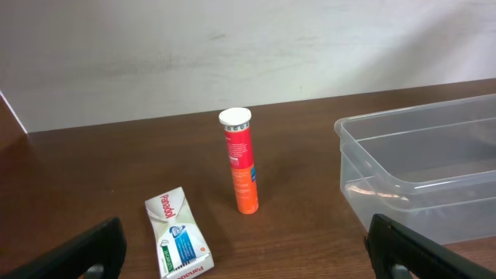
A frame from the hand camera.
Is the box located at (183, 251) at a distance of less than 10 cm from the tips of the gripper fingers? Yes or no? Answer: No.
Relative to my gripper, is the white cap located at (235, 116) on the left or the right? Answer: left
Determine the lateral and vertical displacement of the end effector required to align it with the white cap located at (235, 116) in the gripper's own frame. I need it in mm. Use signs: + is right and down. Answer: [-14, 23]
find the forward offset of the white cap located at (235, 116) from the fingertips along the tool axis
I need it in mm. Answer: 180
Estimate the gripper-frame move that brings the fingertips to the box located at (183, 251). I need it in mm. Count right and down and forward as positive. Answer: [-65, 137, 104]
